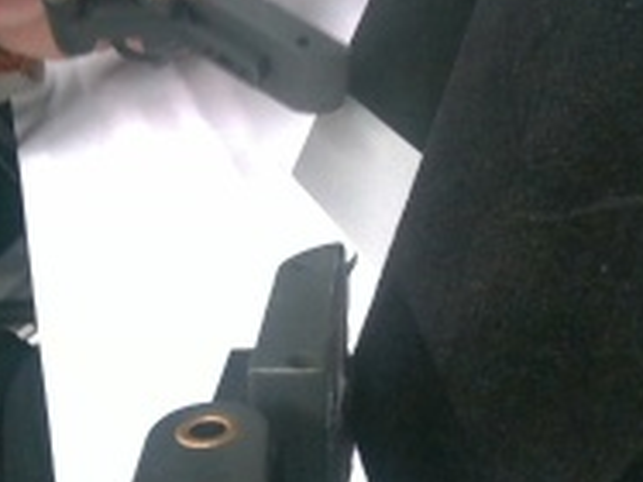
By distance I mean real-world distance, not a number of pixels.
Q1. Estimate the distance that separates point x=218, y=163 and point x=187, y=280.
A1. The Euclidean distance from point x=218, y=163 to point x=187, y=280 measures 2 inches.

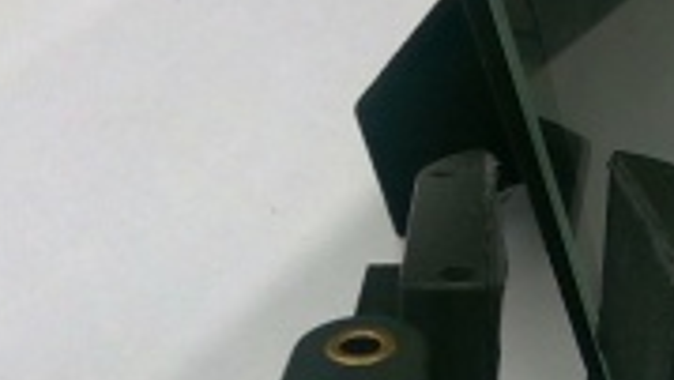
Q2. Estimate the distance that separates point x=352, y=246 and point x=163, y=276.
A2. The Euclidean distance from point x=352, y=246 to point x=163, y=276 measures 2 inches.

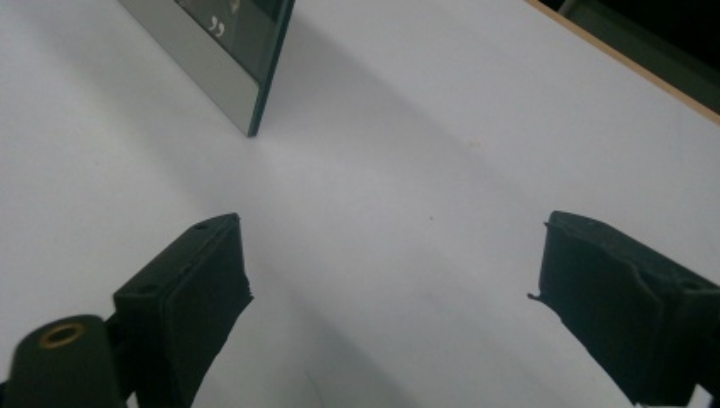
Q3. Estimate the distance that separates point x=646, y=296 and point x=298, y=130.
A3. The Euclidean distance from point x=646, y=296 to point x=298, y=130 measures 6 inches.

